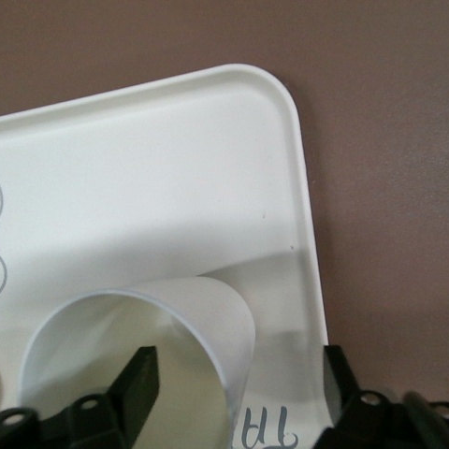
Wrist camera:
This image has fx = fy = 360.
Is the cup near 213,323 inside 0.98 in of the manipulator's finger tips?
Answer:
No.
